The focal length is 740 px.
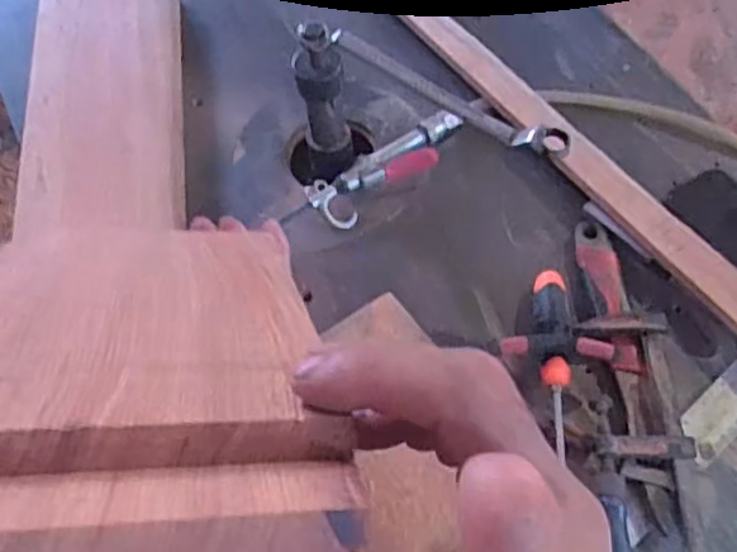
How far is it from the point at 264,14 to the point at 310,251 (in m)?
0.32

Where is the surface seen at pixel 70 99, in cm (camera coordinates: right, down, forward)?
(-32.5, -19.3, 80.6)

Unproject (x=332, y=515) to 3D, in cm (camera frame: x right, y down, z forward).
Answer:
(-0.9, 6.0, 18.6)

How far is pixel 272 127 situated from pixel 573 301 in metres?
0.38

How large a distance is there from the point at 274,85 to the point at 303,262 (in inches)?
9.27

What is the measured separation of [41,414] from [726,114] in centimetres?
185.8

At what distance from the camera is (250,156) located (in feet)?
2.65

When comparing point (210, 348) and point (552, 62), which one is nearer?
point (210, 348)

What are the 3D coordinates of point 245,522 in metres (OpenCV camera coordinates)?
(-0.030, 0.061, 0.182)

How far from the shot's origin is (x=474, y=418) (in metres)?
0.19

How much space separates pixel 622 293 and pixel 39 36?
2.305 feet

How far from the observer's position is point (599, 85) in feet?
2.67

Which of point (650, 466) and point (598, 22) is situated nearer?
point (650, 466)

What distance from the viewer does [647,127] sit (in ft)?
2.56

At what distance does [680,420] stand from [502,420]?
49.4 centimetres

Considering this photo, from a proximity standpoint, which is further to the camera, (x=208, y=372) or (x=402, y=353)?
(x=208, y=372)

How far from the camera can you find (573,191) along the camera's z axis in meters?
0.75

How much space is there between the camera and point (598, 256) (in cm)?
70.2

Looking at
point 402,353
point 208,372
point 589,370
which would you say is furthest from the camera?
point 589,370

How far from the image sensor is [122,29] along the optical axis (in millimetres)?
847

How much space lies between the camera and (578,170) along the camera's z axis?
755 millimetres

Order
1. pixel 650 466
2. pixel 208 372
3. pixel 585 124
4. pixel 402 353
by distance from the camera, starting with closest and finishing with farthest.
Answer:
pixel 402 353, pixel 208 372, pixel 650 466, pixel 585 124

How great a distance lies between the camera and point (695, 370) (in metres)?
0.65
